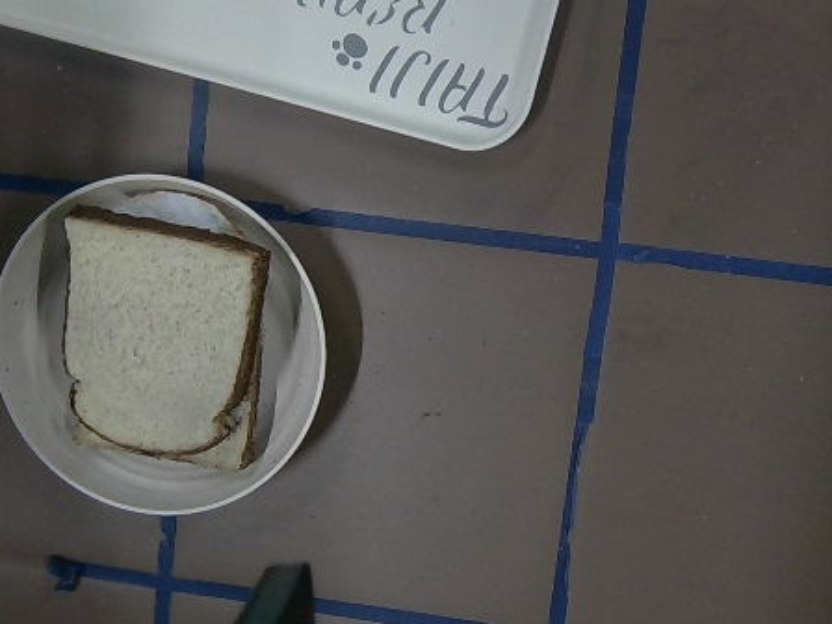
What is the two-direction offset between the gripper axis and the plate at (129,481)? 0.239m to the left, 0.109m down.
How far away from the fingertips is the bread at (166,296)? Approximately 0.375m.
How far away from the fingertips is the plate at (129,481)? Approximately 0.433m.
